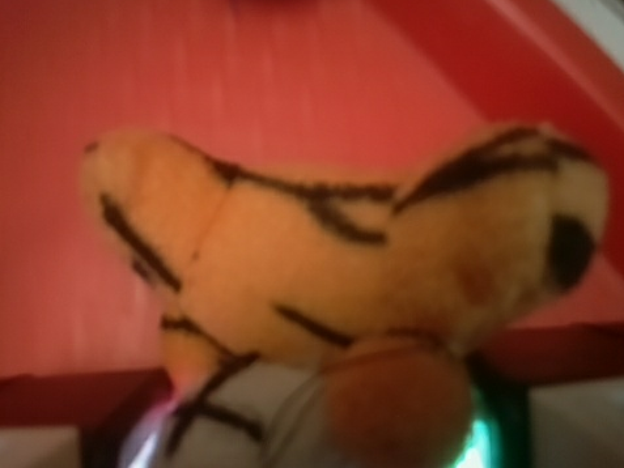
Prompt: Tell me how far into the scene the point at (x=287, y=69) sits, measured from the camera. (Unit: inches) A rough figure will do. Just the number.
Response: 3

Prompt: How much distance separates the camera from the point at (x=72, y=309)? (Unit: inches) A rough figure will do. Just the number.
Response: 3

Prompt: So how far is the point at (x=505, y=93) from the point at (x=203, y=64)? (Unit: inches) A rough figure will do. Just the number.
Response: 2

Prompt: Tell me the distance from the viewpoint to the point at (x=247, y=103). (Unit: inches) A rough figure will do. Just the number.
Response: 3

